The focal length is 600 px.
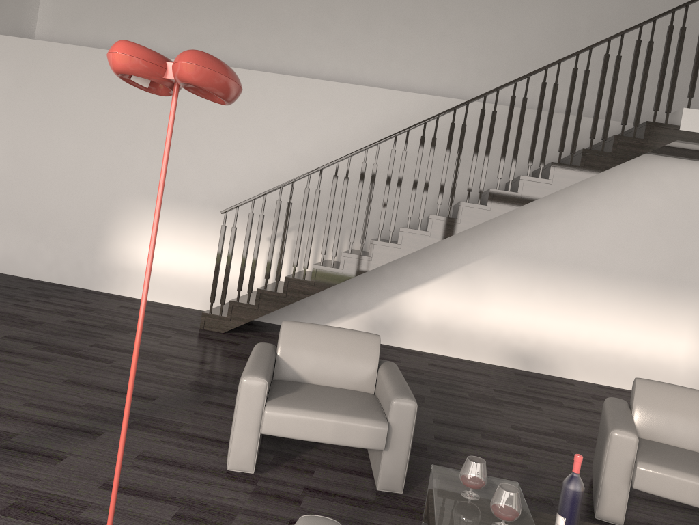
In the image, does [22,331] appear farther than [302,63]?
No

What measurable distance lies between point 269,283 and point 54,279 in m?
2.80

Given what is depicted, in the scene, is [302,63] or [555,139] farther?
[302,63]

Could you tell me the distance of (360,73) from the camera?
821 centimetres

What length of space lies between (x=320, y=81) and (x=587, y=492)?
17.3ft

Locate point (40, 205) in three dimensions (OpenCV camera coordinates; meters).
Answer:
(-3.92, -0.43, 7.69)

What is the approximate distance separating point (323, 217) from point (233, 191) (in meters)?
1.16

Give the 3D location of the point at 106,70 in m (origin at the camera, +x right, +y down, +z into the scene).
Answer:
(-3.03, -2.10, 7.56)

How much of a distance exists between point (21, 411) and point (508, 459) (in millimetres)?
3063

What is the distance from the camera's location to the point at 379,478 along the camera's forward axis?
3.18 m

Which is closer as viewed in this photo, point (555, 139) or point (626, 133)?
point (626, 133)

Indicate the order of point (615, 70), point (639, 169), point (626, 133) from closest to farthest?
point (615, 70) → point (626, 133) → point (639, 169)

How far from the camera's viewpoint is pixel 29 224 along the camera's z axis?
7.71m

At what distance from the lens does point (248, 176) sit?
7.38 m

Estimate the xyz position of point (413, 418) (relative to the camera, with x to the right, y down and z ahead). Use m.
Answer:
(0.34, 0.94, 3.18)

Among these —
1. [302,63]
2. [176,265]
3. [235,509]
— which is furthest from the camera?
[302,63]

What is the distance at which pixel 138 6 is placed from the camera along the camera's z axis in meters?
8.54

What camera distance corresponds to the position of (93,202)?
25.0 feet

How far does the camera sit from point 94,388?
4.11 meters

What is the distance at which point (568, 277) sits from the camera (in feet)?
22.9

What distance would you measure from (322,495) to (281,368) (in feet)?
2.80

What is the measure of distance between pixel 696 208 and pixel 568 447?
376 cm

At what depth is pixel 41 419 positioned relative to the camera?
3462 mm
